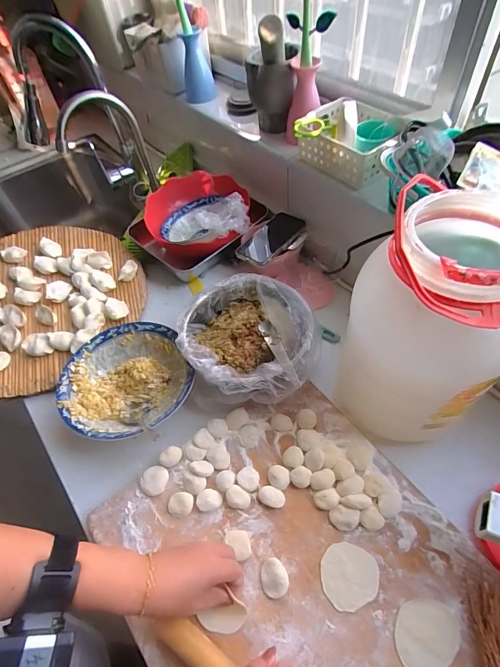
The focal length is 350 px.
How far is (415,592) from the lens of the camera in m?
0.361

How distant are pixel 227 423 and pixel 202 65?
816 mm

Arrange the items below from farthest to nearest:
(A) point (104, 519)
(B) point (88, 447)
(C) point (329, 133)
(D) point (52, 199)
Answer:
(D) point (52, 199) > (C) point (329, 133) > (B) point (88, 447) > (A) point (104, 519)

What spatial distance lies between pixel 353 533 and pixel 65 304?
0.626 meters

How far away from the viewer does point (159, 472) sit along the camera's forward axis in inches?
18.53

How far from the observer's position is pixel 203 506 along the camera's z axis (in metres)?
0.436

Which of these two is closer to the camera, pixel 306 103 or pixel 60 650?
pixel 60 650

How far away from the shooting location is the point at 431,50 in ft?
2.507

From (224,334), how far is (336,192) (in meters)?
0.314

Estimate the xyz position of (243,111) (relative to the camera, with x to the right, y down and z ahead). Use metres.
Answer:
(-0.013, -0.467, 0.826)

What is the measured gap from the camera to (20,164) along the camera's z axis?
1.168 meters

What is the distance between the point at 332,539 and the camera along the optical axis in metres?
0.405

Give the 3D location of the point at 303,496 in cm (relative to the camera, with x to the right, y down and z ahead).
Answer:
(7.0, 21.6, 44.0)

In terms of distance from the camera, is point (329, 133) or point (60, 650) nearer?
point (60, 650)

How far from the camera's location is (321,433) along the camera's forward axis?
49.2 cm

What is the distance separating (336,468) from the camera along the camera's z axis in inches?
17.70

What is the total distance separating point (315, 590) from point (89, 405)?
0.401 meters

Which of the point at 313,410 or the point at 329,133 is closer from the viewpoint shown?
the point at 313,410

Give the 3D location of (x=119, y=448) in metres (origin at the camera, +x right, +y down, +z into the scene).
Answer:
(-0.202, 0.182, 0.539)

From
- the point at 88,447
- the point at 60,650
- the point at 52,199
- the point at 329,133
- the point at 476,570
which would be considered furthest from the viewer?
the point at 52,199

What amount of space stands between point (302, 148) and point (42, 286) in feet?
1.806

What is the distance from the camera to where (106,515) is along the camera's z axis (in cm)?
45.1

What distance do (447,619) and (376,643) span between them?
8.2 centimetres
